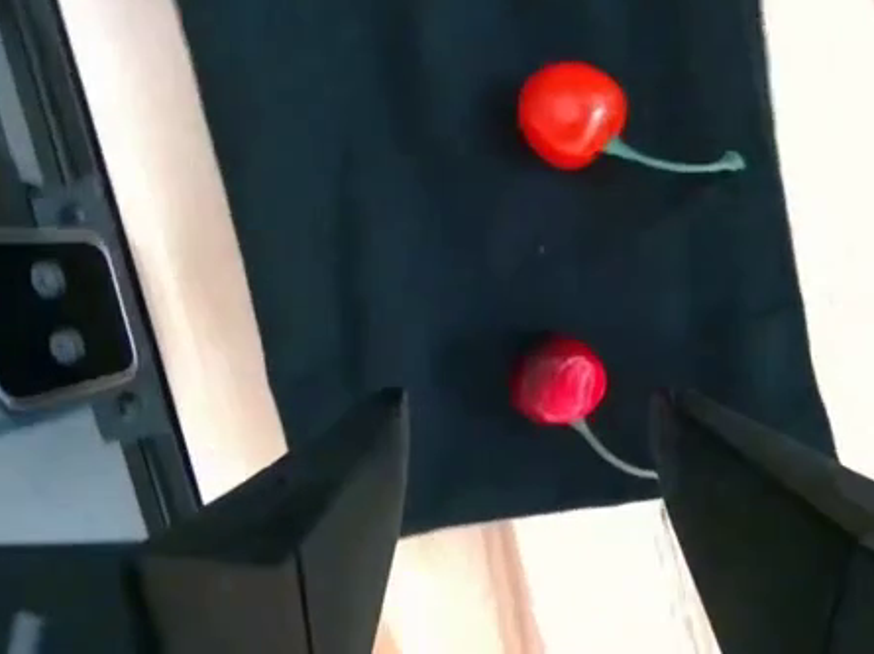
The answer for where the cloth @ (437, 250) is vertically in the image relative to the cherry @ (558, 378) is up.
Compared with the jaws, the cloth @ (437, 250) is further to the left in the image.
